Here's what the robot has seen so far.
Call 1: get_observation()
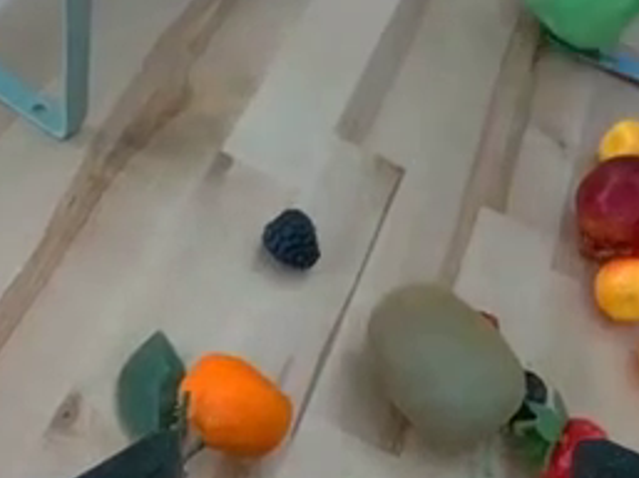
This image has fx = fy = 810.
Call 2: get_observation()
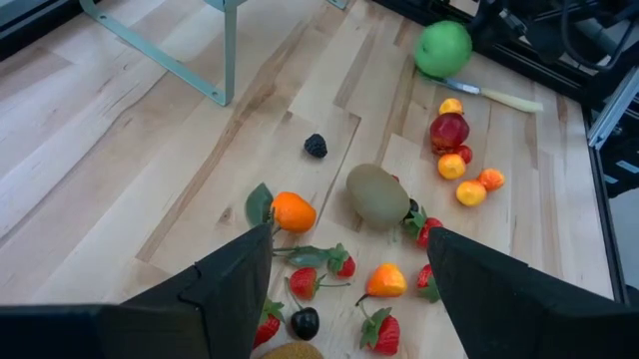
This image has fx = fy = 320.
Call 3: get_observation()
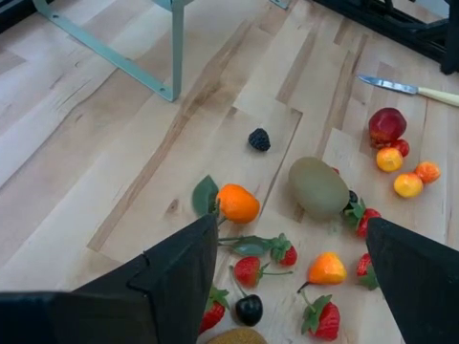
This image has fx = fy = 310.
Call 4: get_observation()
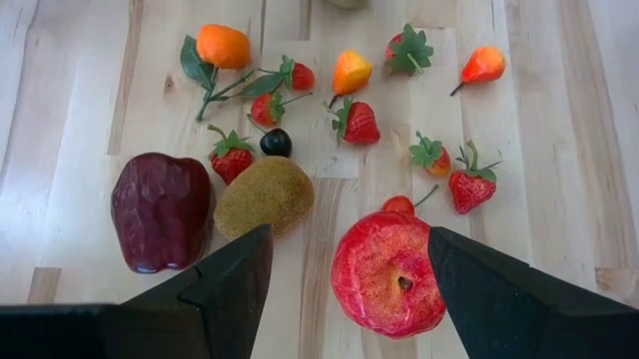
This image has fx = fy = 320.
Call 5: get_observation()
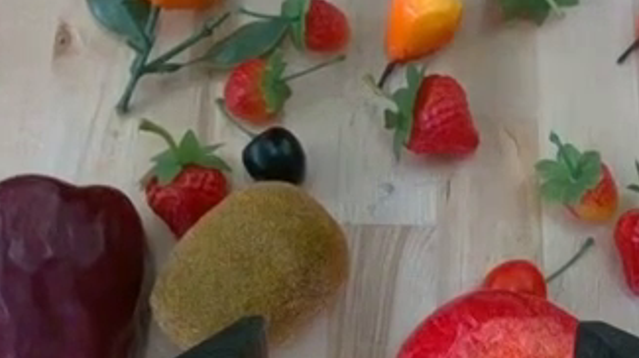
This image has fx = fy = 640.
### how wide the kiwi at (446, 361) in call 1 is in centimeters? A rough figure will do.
approx. 7 cm

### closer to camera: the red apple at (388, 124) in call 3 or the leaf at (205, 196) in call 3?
the leaf

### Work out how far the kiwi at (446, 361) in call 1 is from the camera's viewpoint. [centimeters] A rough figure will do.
approx. 32 cm

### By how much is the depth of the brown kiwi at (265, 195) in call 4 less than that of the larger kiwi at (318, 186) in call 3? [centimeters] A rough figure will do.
11 cm

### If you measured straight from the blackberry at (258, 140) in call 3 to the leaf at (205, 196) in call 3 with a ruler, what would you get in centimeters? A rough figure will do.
approx. 9 cm

